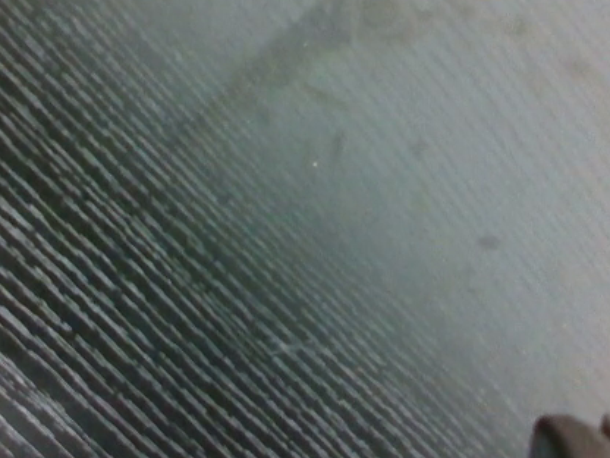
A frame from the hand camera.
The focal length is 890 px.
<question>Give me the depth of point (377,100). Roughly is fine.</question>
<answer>about 0.29 metres</answer>
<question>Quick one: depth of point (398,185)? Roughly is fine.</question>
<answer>about 0.29 metres</answer>
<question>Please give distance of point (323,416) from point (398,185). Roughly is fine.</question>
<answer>about 0.08 metres</answer>
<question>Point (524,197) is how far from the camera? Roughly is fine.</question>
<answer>about 0.31 metres</answer>
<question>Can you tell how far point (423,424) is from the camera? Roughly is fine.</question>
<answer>about 0.29 metres</answer>
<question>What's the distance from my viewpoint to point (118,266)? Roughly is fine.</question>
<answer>about 0.26 metres</answer>
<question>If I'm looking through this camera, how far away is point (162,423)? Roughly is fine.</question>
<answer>about 0.26 metres</answer>
